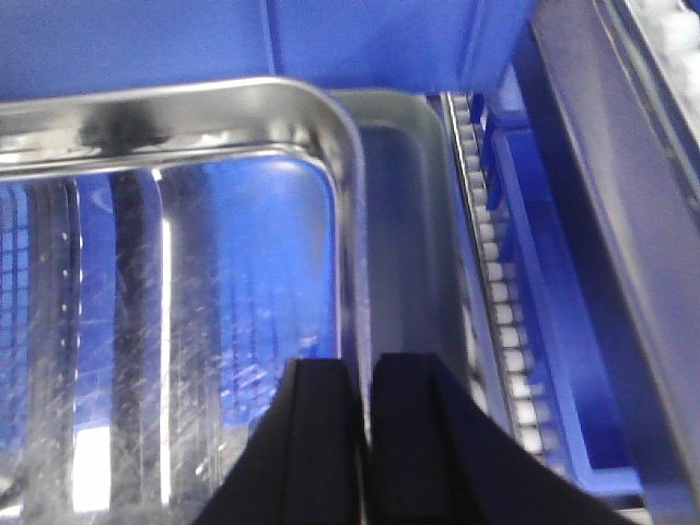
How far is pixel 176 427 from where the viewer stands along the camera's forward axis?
0.867ft

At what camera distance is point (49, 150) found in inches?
11.01

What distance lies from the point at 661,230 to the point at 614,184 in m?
0.030

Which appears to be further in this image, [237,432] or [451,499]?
[237,432]

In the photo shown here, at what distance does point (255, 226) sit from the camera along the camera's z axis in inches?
11.56

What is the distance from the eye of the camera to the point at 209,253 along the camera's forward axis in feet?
0.959

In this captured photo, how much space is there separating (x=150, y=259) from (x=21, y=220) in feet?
0.228

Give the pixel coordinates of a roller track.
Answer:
(492, 273)

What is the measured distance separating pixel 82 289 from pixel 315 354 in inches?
5.01

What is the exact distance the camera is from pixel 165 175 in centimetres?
29.1

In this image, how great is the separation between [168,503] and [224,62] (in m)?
0.214

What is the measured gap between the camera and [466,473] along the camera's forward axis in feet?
0.249

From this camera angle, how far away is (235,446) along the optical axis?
26.0 centimetres

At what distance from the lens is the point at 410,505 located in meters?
0.078

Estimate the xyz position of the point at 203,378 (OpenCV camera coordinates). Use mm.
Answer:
(-73, 67, 273)

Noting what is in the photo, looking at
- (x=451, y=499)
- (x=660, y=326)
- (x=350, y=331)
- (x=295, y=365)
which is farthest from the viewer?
(x=350, y=331)

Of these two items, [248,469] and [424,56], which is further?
[424,56]

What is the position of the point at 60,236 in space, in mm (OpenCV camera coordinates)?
(-152, -4, 287)
